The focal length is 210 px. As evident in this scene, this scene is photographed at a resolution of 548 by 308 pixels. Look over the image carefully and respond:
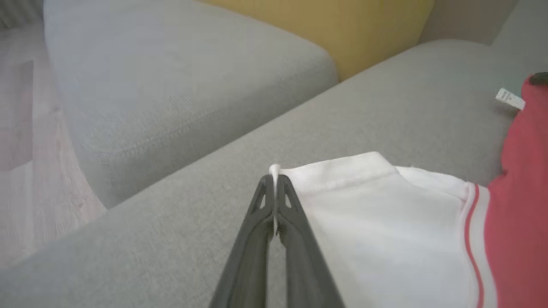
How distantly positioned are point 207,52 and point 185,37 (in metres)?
0.103

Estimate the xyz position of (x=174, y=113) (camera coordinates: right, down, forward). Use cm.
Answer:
(-15.3, -7.5, 31.5)

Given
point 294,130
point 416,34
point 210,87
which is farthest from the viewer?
point 416,34

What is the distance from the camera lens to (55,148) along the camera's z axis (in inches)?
29.61

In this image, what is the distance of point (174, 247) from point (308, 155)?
0.458 ft

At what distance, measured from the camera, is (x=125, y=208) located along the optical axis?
0.187 m

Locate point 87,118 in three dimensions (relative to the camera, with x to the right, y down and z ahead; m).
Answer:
(-0.286, -0.067, 0.308)

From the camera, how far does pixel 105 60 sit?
404mm

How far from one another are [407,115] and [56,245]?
37.3 centimetres

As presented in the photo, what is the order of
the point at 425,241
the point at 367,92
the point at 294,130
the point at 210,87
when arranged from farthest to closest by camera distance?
the point at 210,87 → the point at 367,92 → the point at 294,130 → the point at 425,241

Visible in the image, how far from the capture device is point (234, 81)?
0.368 m

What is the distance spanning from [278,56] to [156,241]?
397 millimetres

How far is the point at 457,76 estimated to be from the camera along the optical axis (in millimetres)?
313

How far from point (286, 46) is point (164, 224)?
1.432 feet

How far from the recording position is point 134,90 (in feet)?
1.092

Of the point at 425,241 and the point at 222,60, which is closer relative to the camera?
the point at 425,241

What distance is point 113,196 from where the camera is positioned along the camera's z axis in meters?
0.289

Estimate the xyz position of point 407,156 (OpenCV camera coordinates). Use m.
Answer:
(0.126, -0.006, 0.199)

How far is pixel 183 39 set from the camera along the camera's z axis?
44.7 cm

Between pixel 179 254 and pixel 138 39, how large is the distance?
519mm

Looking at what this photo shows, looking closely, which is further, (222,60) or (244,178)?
(222,60)

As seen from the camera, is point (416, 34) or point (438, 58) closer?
point (438, 58)

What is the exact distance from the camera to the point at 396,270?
13.1 cm
